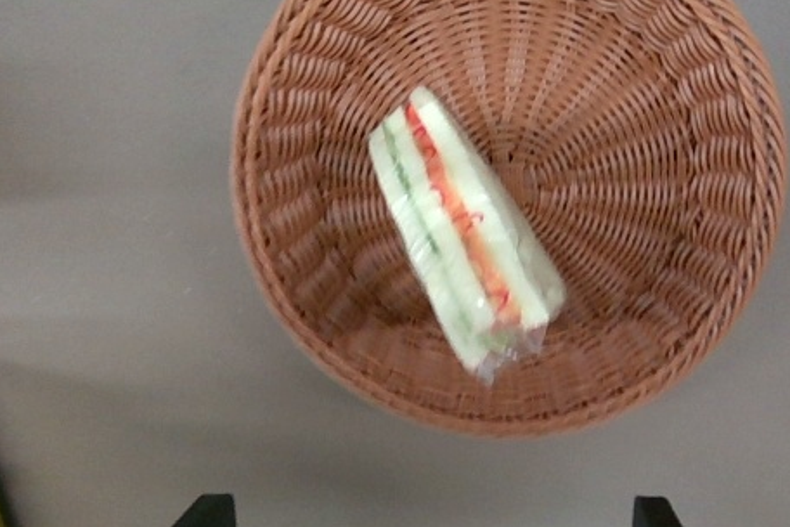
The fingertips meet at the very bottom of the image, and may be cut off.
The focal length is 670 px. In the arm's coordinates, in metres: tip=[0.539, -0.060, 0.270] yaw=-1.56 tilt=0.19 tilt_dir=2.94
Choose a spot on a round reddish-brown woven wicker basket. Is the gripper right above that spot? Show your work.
Round reddish-brown woven wicker basket: at (660, 89)
Going straight down, the gripper lands at: (474, 284)
Error right in the image: about 0.100 m
Error up in the image: about 0.080 m
Image right, in the arm's axes = (cos(yaw), sin(yaw)) = (cos(-1.56), sin(-1.56)) = (0.011, -1.000)
Image up, in the arm's axes = (-sin(yaw), cos(yaw)) = (1.000, 0.011)
Move = error right * image right + error up * image up = 0.100 * (0.011, -1.000) + 0.080 * (1.000, 0.011) = (0.081, -0.099) m
Goal = tip + move = (0.539, -0.060) + (0.081, -0.099) = (0.620, -0.159) m
Length of the move = sqrt(0.081^2 + (-0.099)^2) = 0.128 m
Lined up (within 0.02 m)? 0.128 >= 0.02, so no
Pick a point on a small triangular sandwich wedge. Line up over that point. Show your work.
Small triangular sandwich wedge: at (459, 229)
Going straight down, the gripper lands at: (474, 284)
Error right in the image: about -0.008 m
Error up in the image: about 0.020 m
Image right, in the arm's axes = (cos(yaw), sin(yaw)) = (cos(-1.56), sin(-1.56)) = (0.011, -1.000)
Image up, in the arm's axes = (-sin(yaw), cos(yaw)) = (1.000, 0.011)
Move = error right * image right + error up * image up = -0.008 * (0.011, -1.000) + 0.020 * (1.000, 0.011) = (0.020, 0.008) m
Goal = tip + move = (0.539, -0.060) + (0.020, 0.008) = (0.559, -0.052) m
Length of the move = sqrt(0.020^2 + 0.008^2) = 0.022 m
Lined up before moving (within 0.02 m)? 0.022 >= 0.02, so no
